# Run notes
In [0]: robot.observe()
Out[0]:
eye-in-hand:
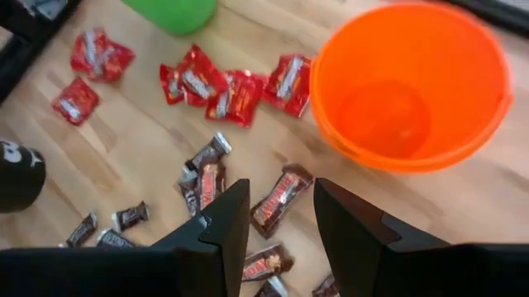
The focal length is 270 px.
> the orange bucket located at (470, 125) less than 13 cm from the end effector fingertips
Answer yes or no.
no
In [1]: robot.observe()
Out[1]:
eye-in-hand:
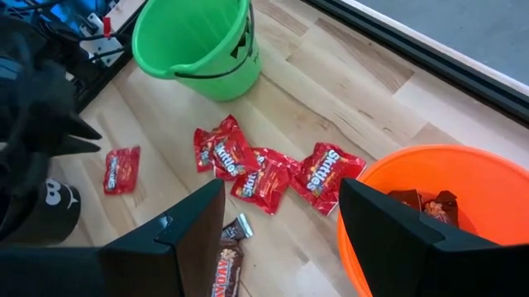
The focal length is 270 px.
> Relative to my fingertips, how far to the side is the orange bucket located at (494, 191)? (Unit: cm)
right: 17.4
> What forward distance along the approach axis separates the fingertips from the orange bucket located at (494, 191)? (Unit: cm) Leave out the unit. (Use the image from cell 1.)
8.9
